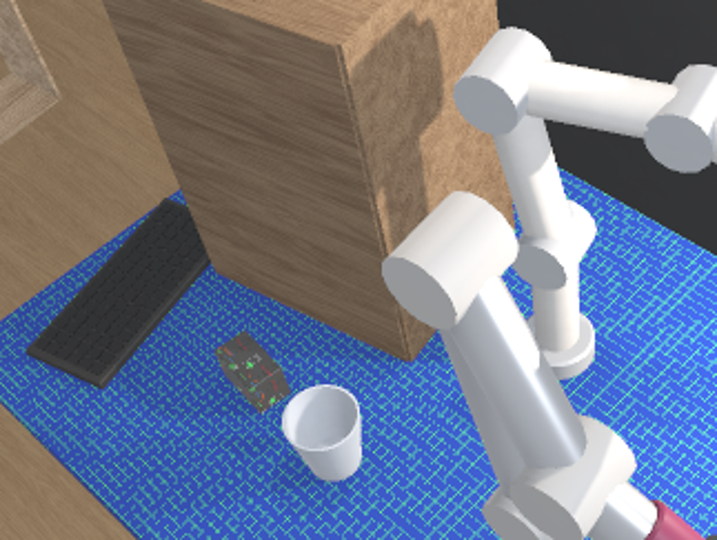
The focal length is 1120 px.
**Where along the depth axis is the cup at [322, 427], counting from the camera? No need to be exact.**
approximately 1.3 m

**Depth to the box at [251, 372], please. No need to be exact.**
approximately 1.4 m

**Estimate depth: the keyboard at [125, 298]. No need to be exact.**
approximately 1.5 m

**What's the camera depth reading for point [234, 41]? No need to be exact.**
approximately 1.1 m

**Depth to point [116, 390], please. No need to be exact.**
approximately 1.4 m

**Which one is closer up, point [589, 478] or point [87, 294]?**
point [589, 478]

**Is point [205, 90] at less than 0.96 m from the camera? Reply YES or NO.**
NO

